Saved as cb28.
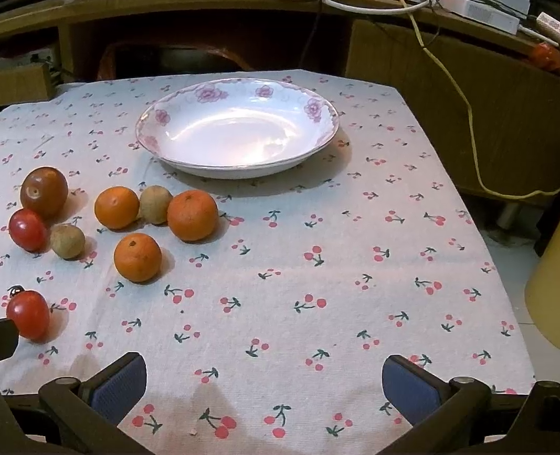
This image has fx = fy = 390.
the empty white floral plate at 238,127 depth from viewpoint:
37.5 centimetres
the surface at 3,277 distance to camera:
22.8 centimetres
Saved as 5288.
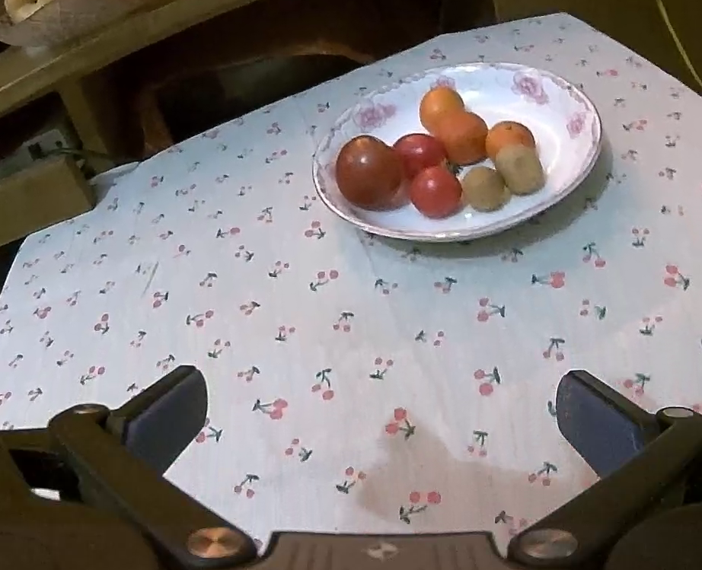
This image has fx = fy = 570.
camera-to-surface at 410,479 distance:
23.3 centimetres
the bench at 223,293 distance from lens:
34.4 centimetres
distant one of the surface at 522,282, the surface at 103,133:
the surface at 103,133
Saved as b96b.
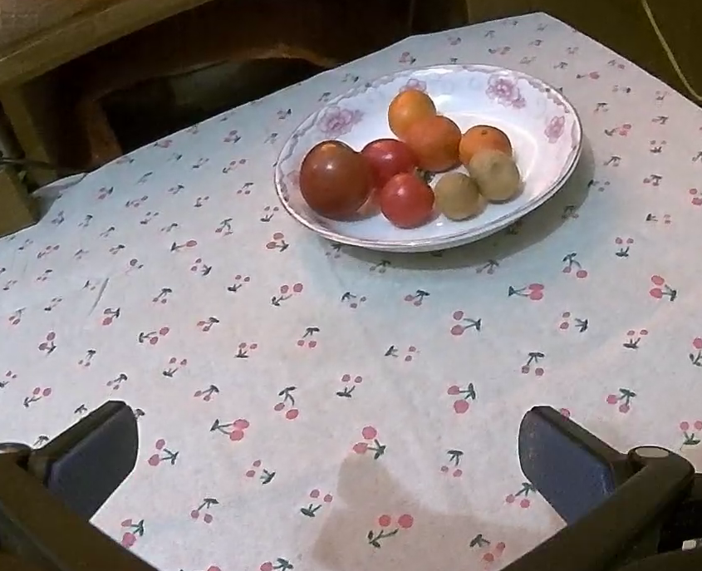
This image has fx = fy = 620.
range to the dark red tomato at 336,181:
32.9 centimetres
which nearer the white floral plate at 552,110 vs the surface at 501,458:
the surface at 501,458
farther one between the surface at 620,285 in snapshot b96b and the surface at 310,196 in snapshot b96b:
the surface at 310,196 in snapshot b96b
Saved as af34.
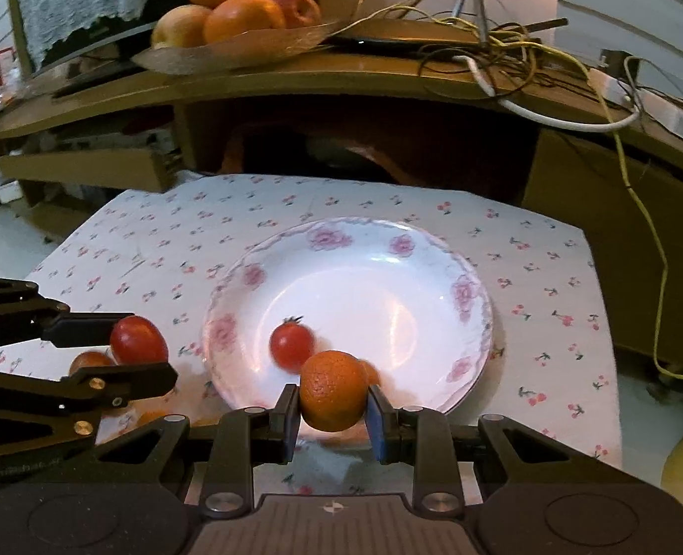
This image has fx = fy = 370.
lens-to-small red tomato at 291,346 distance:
21.1 centimetres
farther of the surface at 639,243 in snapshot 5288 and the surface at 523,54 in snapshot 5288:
the surface at 523,54 in snapshot 5288
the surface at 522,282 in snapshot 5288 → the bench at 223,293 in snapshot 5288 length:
17.8 centimetres
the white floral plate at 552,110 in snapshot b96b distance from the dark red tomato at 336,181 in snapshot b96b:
14.1 centimetres
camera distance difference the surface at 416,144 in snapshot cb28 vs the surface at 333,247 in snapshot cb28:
11.7 centimetres
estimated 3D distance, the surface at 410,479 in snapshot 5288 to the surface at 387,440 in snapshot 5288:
2.3 centimetres
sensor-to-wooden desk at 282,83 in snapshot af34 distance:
32.1 centimetres
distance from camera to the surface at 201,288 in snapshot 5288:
35.4 centimetres
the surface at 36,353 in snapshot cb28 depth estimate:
18.8 centimetres
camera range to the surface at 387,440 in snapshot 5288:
25.0 centimetres
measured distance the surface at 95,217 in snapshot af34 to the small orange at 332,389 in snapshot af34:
42.5 centimetres
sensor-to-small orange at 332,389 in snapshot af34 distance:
12.5 centimetres
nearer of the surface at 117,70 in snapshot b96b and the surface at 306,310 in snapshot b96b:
the surface at 306,310 in snapshot b96b
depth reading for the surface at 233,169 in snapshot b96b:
44.1 centimetres
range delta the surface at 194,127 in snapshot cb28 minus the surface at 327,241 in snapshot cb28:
10.4 centimetres
